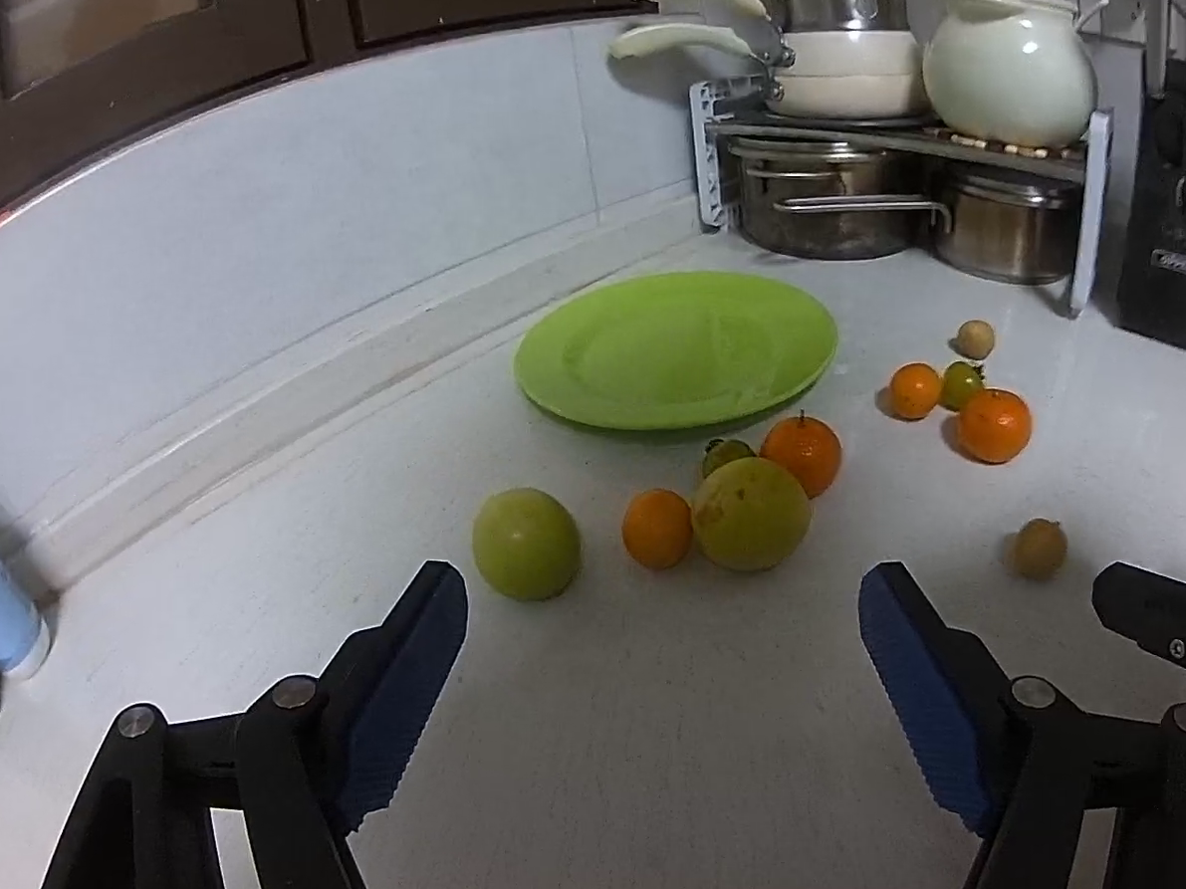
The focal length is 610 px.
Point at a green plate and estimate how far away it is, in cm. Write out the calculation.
Pixel: (694, 348)
Edge pixels: (515, 358), (835, 343)
Size in the image = sqrt((835 - 515)^2 + (358 - 343)^2) = 320 px
True size ≈ 22.1 cm
Distance from the camera = focal length * true size / size in the image = 610 * 22.1 / 320 = 42.1 cm
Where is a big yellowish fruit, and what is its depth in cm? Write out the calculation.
Pixel: (522, 538)
Edge pixels: (526, 488), (526, 600)
Size in the image = 600 - 488 = 112 px
True size ≈ 5.0 cm
Distance from the camera = focal length * true size / size in the image = 610 * 5.0 / 112 = 27.2 cm
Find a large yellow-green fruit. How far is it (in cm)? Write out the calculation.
Pixel: (749, 511)
Edge pixels: (708, 556), (790, 474)
Size in the image = sqrt((790 - 708)^2 + (556 - 474)^2) = 116 px
True size ≈ 4.9 cm
Distance from the camera = focal length * true size / size in the image = 610 * 4.9 / 116 = 25.8 cm
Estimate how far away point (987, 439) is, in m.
0.292
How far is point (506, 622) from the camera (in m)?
0.256
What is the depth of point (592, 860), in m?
0.162
